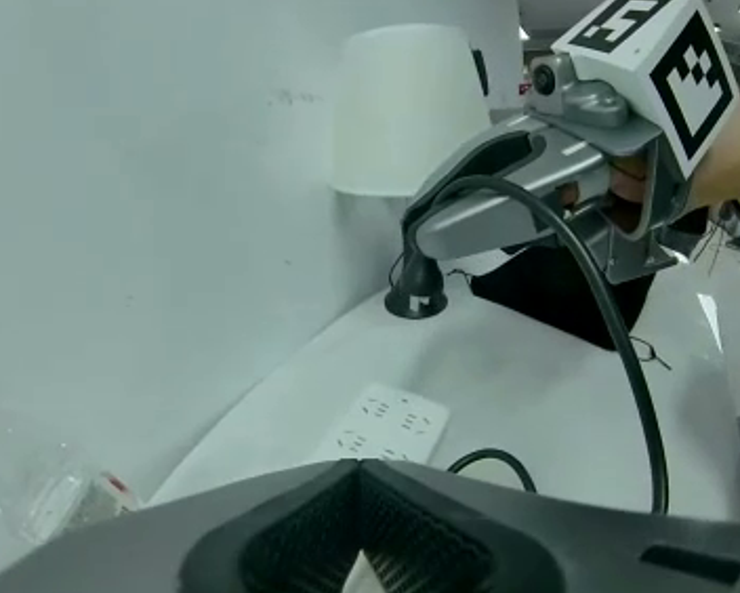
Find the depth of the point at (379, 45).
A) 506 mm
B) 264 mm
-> B
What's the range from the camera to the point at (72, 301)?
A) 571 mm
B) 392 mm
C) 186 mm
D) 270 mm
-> C
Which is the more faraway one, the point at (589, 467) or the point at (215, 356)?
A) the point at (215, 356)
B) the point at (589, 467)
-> A
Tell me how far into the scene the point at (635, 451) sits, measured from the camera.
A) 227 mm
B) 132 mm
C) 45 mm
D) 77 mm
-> A
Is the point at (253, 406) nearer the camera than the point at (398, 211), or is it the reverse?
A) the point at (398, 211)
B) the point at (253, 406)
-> B
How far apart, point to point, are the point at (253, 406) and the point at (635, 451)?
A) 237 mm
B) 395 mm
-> B
